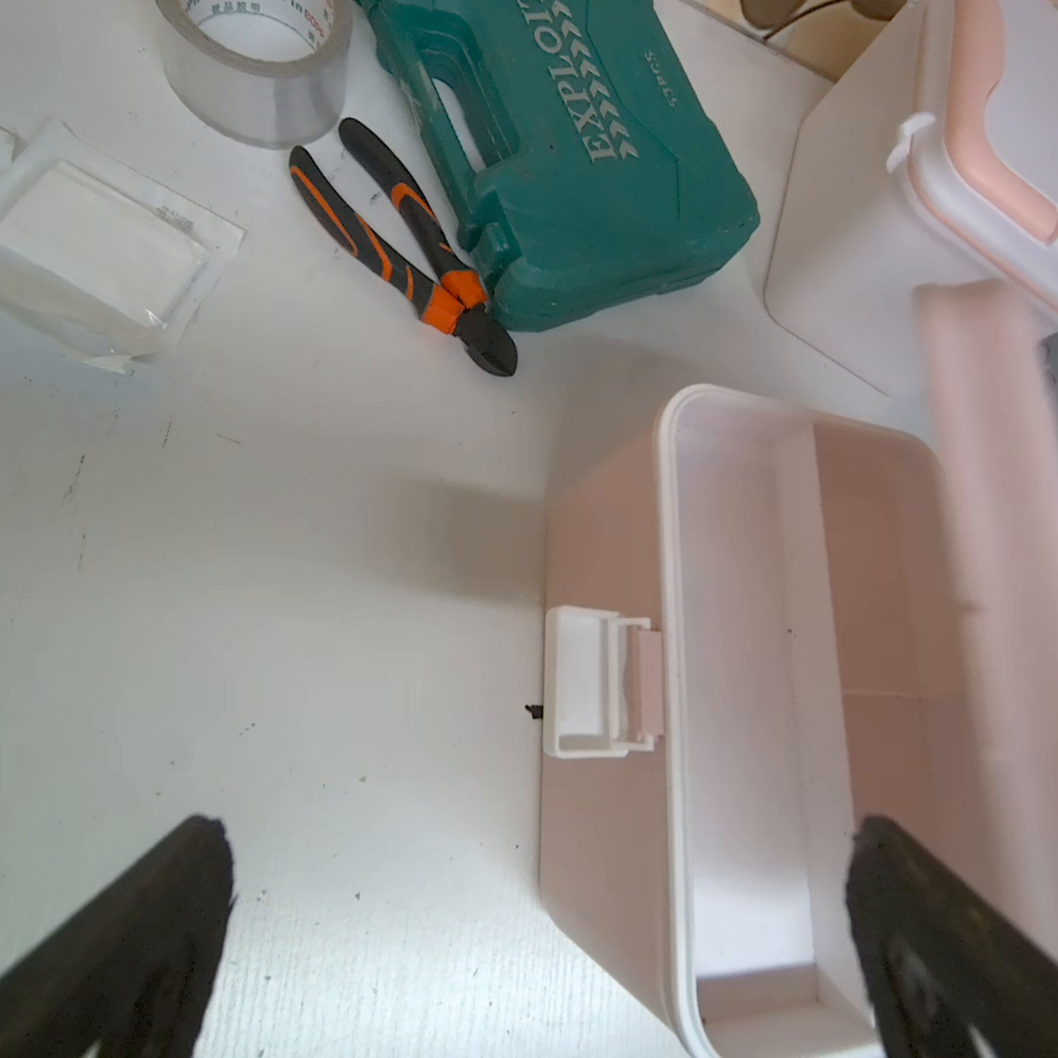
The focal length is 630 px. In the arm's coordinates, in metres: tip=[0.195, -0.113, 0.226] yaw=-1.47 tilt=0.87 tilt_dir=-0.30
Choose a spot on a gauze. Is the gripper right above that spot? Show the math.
Gauze: at (90, 243)
Spot straight below the gripper: (343, 756)
Offset right in the picture ≈ -0.137 m
Offset up in the picture ≈ 0.220 m
Picture right, in the arm's axes = (cos(yaw), sin(yaw)) = (cos(-1.47), sin(-1.47)) = (0.101, -0.995)
Picture up, in the arm's axes = (-sin(yaw), cos(yaw)) = (0.995, 0.101)
Move = offset right × picture right + offset up × picture up = -0.137 × (0.101, -0.995) + 0.220 × (0.995, 0.101) = (0.205, 0.159) m
Target = tip + move = (0.195, -0.113) + (0.205, 0.159) = (0.400, 0.046) m
Distance to move = √(0.205² + 0.159²) = 0.259 m
Lined up (within 0.02 m)? 0.259 ≥ 0.02, so no
